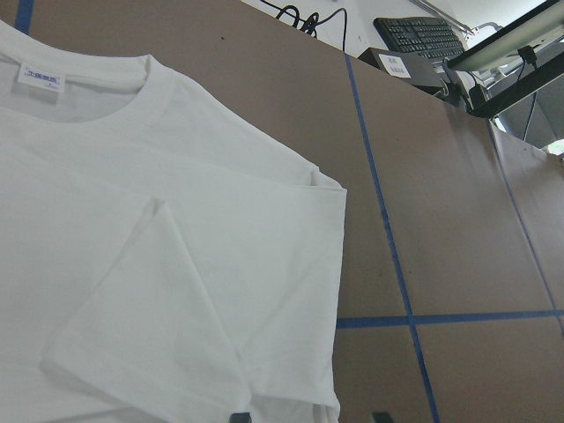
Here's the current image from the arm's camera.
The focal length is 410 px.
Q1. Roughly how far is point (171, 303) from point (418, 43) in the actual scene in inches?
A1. 39.1 in

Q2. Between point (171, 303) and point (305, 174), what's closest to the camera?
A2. point (171, 303)

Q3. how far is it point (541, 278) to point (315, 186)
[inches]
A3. 20.0 in

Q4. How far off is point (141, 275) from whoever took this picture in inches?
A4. 11.7 in

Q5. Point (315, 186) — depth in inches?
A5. 17.6 in

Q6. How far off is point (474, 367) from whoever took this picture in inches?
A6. 19.3 in

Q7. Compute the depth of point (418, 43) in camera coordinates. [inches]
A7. 41.1 in

